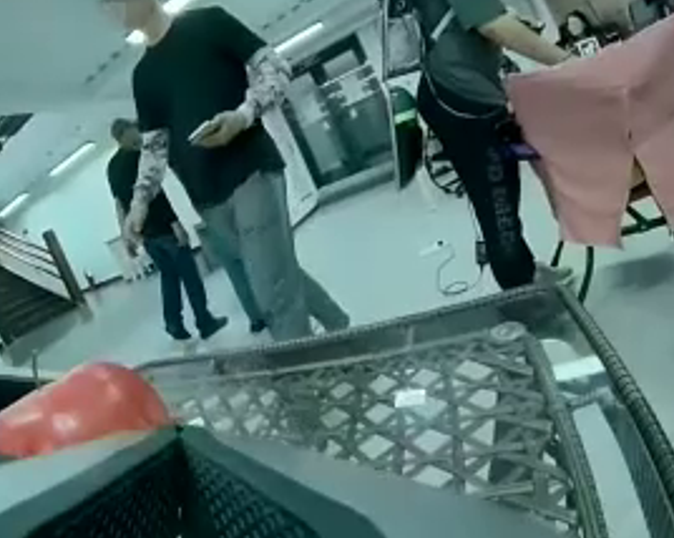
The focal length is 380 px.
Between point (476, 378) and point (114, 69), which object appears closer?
point (476, 378)

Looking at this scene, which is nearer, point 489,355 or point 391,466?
point 391,466

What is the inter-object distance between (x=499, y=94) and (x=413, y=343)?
3.576ft

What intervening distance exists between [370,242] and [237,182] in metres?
2.464

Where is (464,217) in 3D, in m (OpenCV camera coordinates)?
(1.057, -0.408, 3.293)

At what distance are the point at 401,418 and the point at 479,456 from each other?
0.265 feet

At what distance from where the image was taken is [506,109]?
123.3 centimetres

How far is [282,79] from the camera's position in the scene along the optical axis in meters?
1.137

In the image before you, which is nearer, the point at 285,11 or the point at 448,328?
the point at 448,328

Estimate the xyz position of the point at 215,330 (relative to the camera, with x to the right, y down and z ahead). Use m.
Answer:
(-0.940, 0.508, 2.915)

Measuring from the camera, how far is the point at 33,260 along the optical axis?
4141 mm

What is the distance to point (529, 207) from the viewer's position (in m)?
2.953

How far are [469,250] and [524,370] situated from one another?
2398 millimetres

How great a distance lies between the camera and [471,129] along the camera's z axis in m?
1.289

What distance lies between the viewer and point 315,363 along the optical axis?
0.460 meters

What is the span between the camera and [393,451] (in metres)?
0.300

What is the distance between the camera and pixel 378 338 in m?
0.462

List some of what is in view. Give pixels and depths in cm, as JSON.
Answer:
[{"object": "apple", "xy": [74, 408], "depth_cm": 10.4}]
